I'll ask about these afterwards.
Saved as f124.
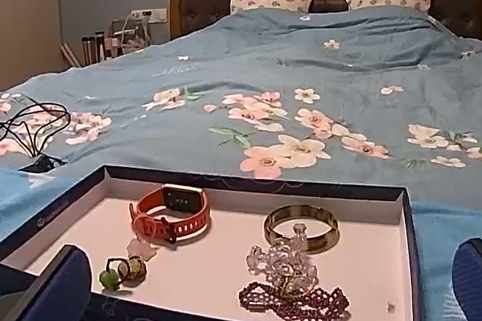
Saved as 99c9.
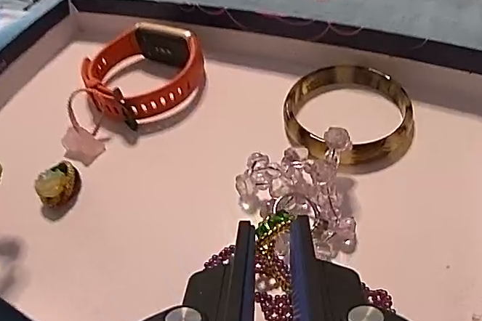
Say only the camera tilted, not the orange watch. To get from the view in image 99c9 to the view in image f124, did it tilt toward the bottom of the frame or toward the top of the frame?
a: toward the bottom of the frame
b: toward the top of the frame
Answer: b
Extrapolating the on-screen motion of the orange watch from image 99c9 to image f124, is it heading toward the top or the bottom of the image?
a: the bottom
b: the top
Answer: a
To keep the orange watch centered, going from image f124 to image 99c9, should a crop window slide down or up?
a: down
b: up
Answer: b
